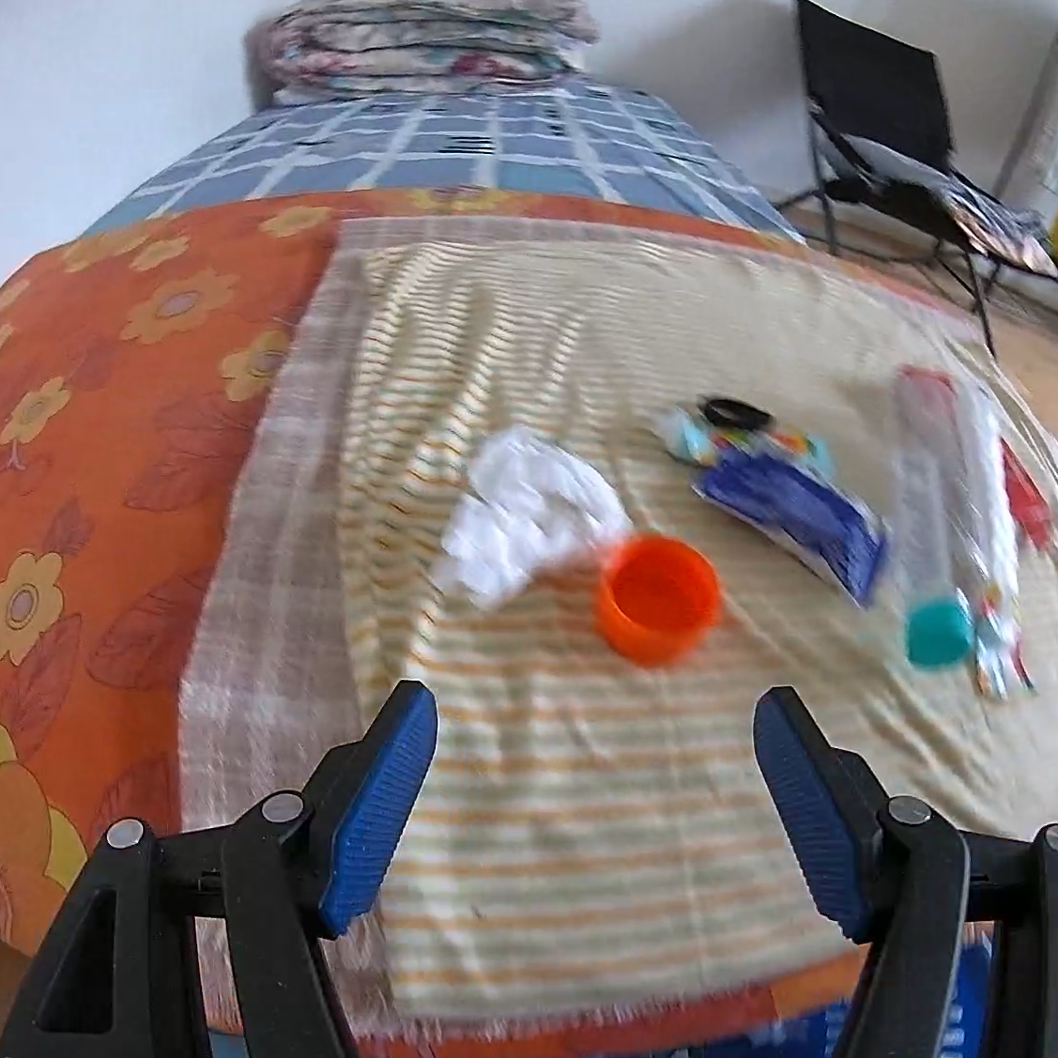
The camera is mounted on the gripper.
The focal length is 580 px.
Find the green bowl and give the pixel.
Not visible
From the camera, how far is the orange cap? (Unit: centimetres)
22.4
